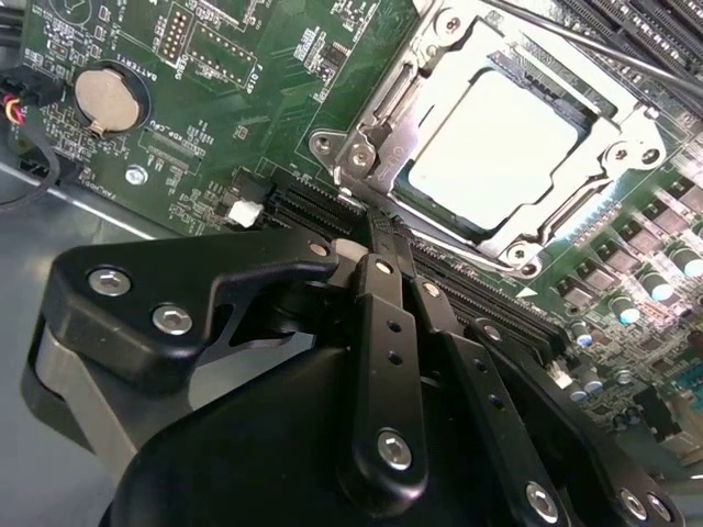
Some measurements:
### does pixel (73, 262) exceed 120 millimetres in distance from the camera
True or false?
false

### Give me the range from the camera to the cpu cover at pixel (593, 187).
148 millimetres

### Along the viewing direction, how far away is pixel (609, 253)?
161 millimetres

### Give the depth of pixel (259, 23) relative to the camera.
128 millimetres

